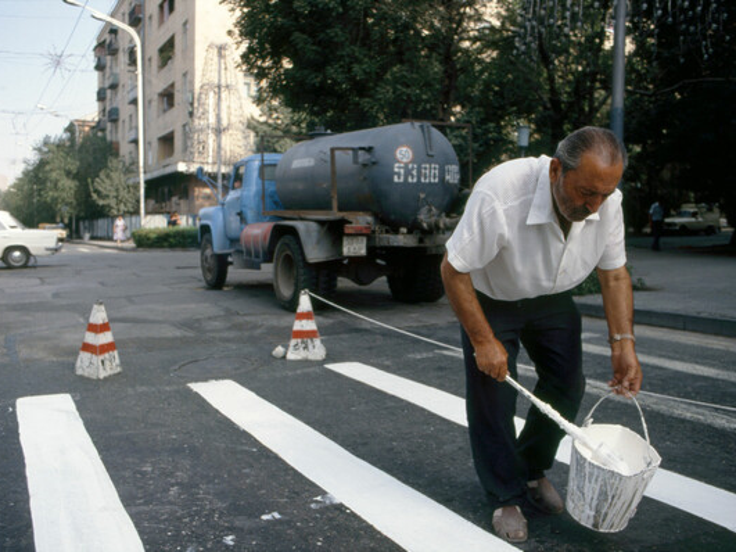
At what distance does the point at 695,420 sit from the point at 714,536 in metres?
1.93

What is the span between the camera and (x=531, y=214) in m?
2.73

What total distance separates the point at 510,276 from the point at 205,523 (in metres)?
1.73

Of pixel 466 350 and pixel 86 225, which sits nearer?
pixel 466 350

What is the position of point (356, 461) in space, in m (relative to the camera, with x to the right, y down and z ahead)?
(-0.06, 1.04, 4.03)

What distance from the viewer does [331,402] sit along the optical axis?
5.33 meters

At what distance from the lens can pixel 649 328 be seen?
9.29 meters

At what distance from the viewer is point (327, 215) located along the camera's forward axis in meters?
10.0

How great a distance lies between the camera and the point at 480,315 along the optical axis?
2.80m

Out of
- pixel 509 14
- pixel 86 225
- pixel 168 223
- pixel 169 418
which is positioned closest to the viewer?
pixel 169 418

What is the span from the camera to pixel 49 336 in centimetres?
834

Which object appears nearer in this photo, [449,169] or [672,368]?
[672,368]

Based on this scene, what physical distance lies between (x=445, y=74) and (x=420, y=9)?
229 centimetres

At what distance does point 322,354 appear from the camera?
6990 mm

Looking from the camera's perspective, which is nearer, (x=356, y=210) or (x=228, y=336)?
(x=228, y=336)

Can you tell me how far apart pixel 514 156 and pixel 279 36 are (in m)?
11.3

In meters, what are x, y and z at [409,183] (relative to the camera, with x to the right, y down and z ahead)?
(0.56, -1.24, 9.68)

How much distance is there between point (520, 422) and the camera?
4.83 m

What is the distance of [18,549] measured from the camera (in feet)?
9.73

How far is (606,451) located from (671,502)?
0.92 metres

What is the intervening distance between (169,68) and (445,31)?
31067mm

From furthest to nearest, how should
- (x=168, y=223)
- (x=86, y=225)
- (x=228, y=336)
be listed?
(x=86, y=225) > (x=168, y=223) > (x=228, y=336)

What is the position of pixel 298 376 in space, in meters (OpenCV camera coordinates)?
(-0.60, 0.87, 6.23)
